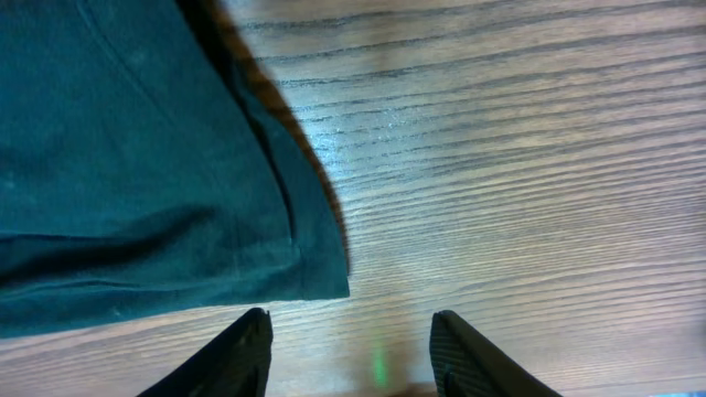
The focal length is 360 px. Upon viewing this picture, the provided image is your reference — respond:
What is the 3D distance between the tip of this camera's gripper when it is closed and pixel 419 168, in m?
0.072

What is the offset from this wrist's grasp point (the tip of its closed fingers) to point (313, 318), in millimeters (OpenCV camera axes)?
(-22, 41, 129)

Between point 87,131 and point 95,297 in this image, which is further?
point 95,297

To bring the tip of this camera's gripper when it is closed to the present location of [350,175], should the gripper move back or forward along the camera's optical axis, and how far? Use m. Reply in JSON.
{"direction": "forward", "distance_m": 0.049}

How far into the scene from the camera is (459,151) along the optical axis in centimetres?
13.7

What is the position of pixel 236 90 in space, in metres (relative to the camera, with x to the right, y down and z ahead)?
(-0.037, -0.034, 0.116)

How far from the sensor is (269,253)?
0.541 feet

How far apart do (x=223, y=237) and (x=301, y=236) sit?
3.4cm

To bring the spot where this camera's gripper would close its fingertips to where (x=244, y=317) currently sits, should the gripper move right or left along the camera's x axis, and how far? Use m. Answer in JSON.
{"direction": "left", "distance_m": 0.025}

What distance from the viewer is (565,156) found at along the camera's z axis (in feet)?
0.461

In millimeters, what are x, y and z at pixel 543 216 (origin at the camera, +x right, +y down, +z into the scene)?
(90, 9, 166)

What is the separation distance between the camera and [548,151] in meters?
0.139

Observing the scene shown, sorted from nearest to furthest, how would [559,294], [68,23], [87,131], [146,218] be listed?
[68,23], [87,131], [146,218], [559,294]

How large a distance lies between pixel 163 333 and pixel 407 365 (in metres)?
0.182

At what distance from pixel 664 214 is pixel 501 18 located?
0.448 feet

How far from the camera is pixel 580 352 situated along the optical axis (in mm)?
279

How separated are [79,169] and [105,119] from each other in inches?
1.04

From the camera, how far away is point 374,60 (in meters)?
0.111

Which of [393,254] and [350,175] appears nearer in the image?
[350,175]

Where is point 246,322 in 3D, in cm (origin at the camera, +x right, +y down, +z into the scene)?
(-2.3, 2.9, 8.1)

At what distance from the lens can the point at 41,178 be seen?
0.131 meters

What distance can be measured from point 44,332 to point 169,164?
164mm

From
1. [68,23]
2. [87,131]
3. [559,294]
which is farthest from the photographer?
[559,294]

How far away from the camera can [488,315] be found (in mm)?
231

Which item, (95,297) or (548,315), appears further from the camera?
(548,315)

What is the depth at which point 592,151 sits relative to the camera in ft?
0.459
